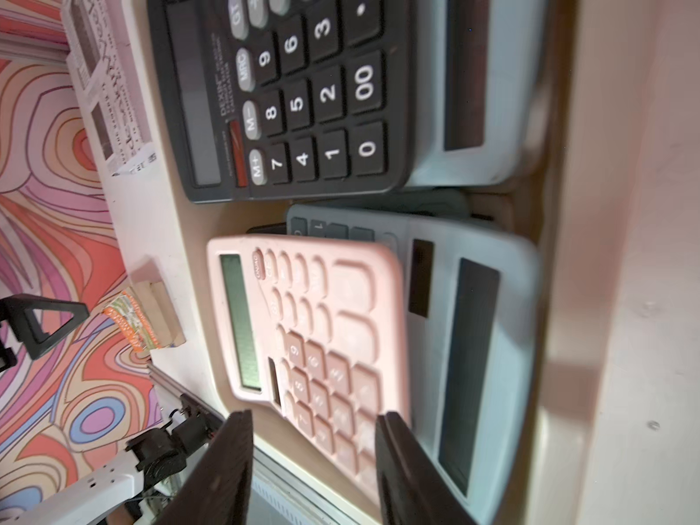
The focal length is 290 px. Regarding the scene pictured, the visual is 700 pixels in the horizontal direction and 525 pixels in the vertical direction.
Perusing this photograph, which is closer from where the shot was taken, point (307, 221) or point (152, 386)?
point (307, 221)

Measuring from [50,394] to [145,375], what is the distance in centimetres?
20.5

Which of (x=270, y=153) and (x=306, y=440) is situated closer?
(x=270, y=153)

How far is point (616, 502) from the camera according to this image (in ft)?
0.754

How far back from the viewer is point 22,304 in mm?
273

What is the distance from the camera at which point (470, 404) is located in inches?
5.34

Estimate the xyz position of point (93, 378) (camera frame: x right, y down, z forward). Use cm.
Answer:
(-65.5, 27.7, 68.4)

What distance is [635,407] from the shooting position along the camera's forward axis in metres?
0.208

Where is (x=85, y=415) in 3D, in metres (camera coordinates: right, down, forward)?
(-0.669, 0.362, 0.676)

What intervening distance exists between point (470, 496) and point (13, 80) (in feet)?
3.168

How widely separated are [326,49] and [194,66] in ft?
0.290

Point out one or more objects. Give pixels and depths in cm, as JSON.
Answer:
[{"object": "black calculator", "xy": [300, 91], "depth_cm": 12.9}, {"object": "blue-grey calculator", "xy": [473, 340], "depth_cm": 12.8}, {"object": "pink calculator", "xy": [323, 327], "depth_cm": 15.9}]

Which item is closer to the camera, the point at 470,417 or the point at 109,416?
the point at 470,417

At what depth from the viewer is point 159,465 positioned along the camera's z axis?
51.3 centimetres

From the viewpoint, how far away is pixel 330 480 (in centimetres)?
16.9

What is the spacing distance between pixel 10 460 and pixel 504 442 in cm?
97.9

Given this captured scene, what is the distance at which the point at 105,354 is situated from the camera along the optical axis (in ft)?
2.298

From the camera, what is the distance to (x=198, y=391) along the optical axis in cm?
62.5
